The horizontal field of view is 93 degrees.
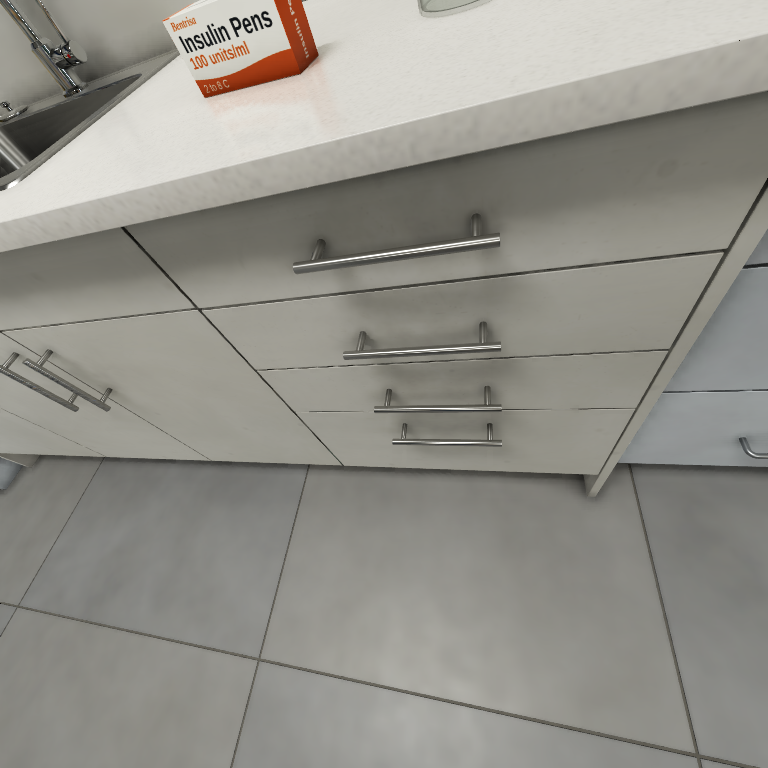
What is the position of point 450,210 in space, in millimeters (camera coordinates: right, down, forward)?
(62, -161, 340)

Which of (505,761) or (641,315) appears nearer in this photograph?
(641,315)

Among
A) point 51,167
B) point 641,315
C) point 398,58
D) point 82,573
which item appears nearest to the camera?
point 398,58

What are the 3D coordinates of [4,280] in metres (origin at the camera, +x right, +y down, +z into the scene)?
(-0.535, -0.146, 0.515)

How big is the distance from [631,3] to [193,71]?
43.3 centimetres

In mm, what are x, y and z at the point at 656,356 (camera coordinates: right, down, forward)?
(346, -35, 464)

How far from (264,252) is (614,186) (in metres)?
0.343

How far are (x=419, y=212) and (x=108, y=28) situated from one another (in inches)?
34.83

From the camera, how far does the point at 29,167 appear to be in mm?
464

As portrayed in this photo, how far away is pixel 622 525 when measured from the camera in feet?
2.824

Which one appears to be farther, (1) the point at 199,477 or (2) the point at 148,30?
(1) the point at 199,477

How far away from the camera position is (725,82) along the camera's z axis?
0.692 feet

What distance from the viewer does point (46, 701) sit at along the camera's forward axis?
980 mm

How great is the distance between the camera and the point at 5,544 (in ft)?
4.339

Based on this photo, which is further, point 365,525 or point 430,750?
point 365,525

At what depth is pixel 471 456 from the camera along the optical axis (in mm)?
805

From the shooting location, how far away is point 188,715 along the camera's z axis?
876 mm

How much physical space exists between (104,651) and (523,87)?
1.492 m

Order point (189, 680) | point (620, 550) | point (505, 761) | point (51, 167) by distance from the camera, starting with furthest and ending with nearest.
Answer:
point (189, 680)
point (620, 550)
point (505, 761)
point (51, 167)

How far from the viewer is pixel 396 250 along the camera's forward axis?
1.106ft

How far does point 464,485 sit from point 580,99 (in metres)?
0.912

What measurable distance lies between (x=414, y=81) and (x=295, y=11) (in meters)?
0.196

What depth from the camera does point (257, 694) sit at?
863 mm
